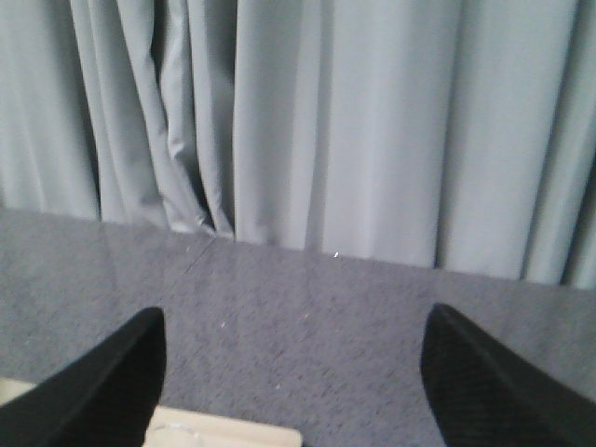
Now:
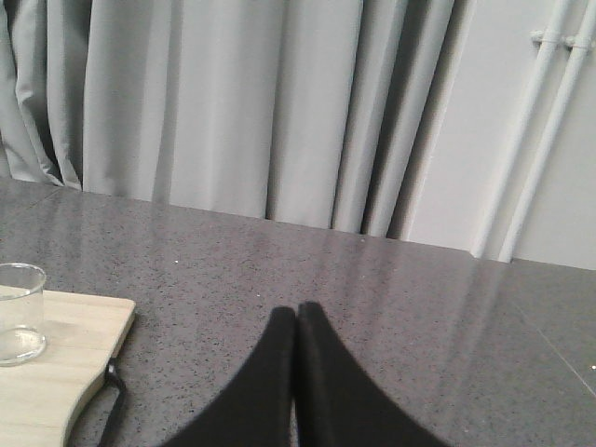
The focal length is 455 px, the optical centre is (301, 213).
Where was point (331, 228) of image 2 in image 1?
[523, 278]
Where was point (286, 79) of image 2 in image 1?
[461, 99]
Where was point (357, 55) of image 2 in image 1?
[566, 59]
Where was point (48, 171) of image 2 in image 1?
[203, 222]
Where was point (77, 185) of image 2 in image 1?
[230, 235]
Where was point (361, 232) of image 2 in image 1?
[564, 282]
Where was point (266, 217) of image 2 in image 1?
[436, 264]
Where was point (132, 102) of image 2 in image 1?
[281, 144]
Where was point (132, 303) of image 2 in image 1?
[298, 436]
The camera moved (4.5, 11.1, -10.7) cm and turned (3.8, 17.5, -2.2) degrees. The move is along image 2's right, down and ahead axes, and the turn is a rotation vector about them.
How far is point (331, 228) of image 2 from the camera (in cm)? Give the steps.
Match in image 1: (523, 278)
Lens distortion: small
With the camera's turn undone = (523, 278) rotated by (-3.8, -17.5, 2.2) degrees = (368, 307)
Parallax in y = 307 - 228 = 79 px
Pixels from centre = 307 - 213 = 94 px
Depth = (focal length * move down - pixels from centre * move ahead) / parallax = (455 * 11.1 - 94 * (-10.7)) / 79 = (5050.5 - (-1005.8)) / 79 = 6056.3 / 79 = 76.7 cm
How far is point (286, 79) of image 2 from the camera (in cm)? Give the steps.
Match in image 1: (461, 99)
Lens distortion: small
With the camera's turn undone = (461, 99) rotated by (-3.8, -17.5, 2.2) degrees = (318, 139)
Parallax in y = 139 - 79 = 60 px
Pixels from centre = 139 - 213 = -74 px
Depth = (focal length * move down - pixels from centre * move ahead) / parallax = (455 * 11.1 - (-74) * (-10.7)) / 60 = (5050.5 - 791.8) / 60 = 4258.7 / 60 = 71.0 cm
